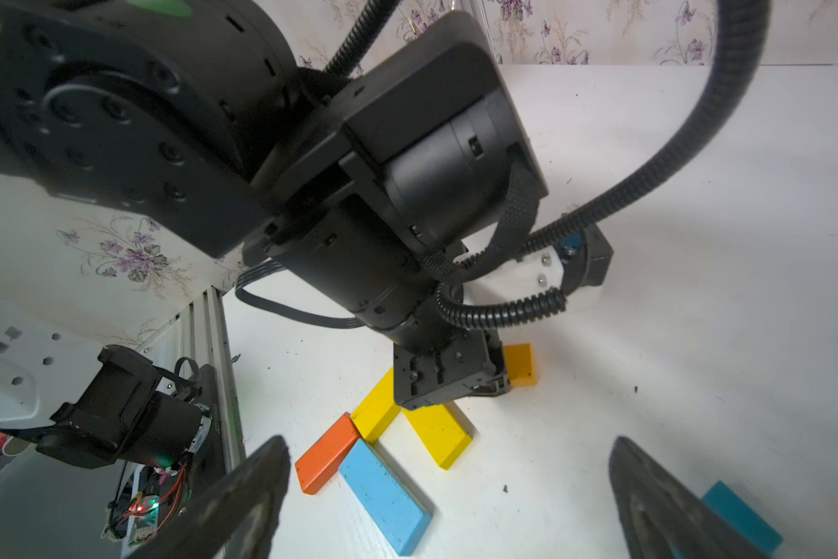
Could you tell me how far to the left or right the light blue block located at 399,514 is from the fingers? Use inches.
left by 1.2
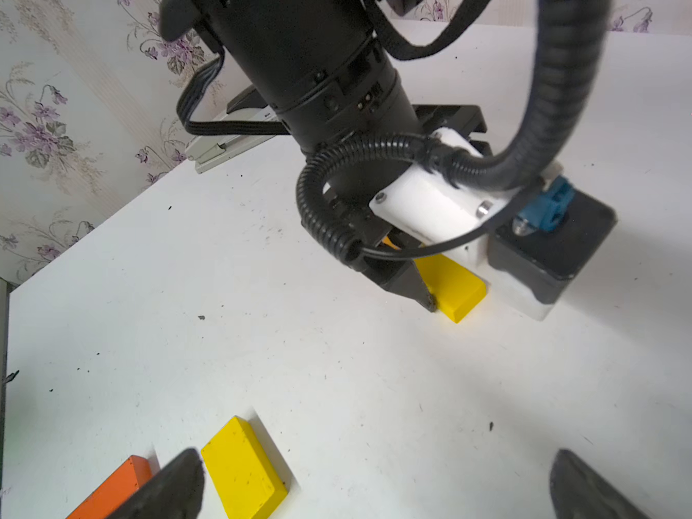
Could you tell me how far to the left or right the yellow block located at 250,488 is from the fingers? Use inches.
left by 2.8
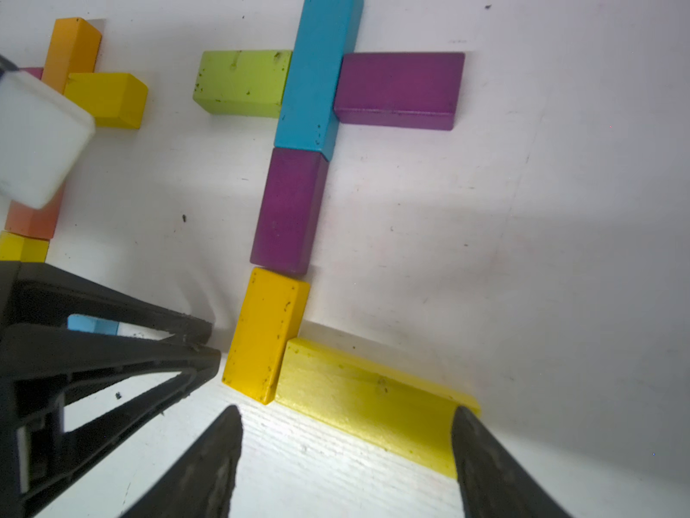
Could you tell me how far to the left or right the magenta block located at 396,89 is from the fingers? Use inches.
right by 1.0
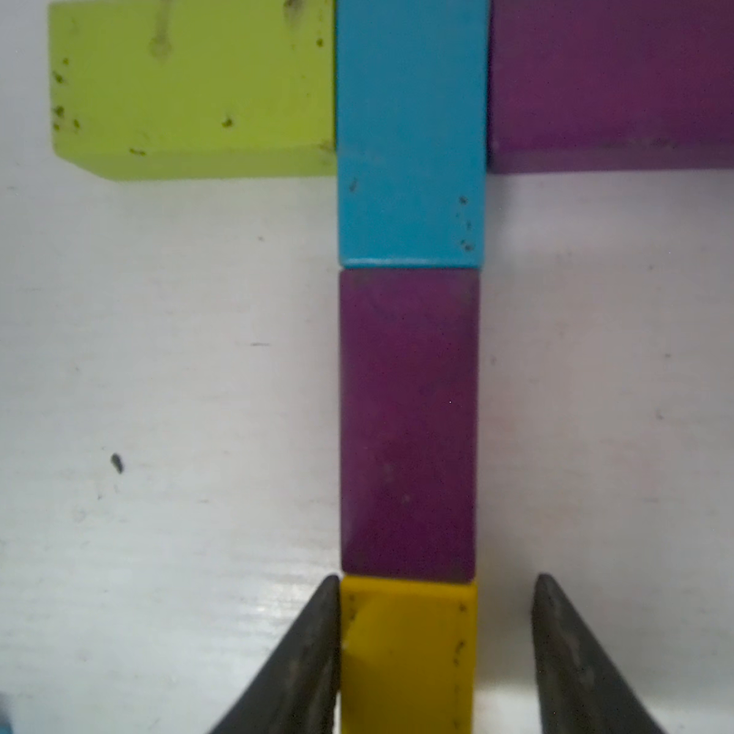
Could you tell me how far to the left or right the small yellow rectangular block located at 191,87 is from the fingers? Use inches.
left by 1.9
